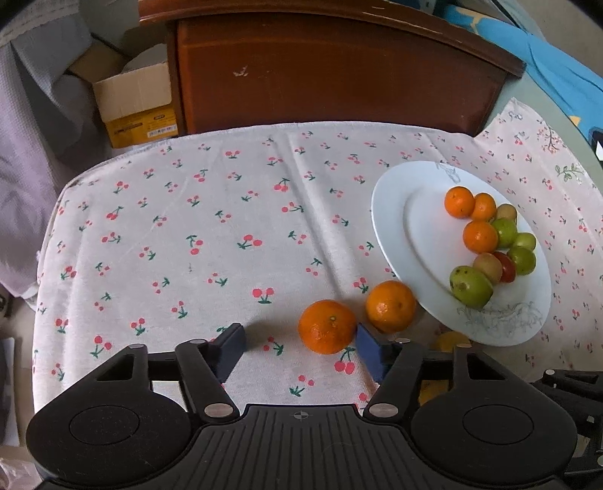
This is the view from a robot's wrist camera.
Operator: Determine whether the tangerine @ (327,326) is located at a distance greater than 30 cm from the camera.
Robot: No
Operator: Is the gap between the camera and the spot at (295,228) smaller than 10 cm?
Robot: No
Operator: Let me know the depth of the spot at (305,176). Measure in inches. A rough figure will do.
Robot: 10 in from the camera.
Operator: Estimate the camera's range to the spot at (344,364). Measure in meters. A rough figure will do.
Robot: Approximately 0.16 m.
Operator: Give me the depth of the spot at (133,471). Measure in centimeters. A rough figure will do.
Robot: Estimated at 3 cm.
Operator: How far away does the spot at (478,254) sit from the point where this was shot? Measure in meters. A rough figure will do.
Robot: About 0.20 m.
